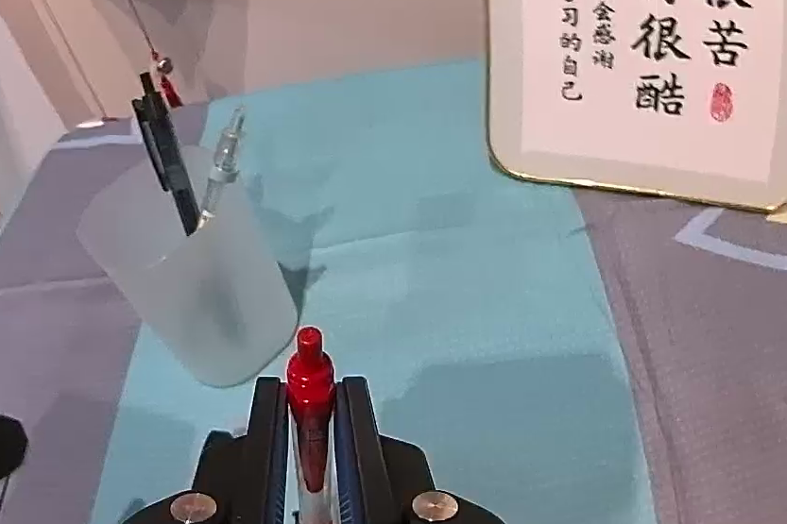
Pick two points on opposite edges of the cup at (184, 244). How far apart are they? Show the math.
Actual size ≈ 11.4 cm
Opposite edges: (126, 171), (274, 357)
Size in pixels = √((274 − 126)² + (357 − 171)²) = 238 px
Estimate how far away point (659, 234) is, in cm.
26.9
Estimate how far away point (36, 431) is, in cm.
29.0
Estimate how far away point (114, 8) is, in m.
0.644
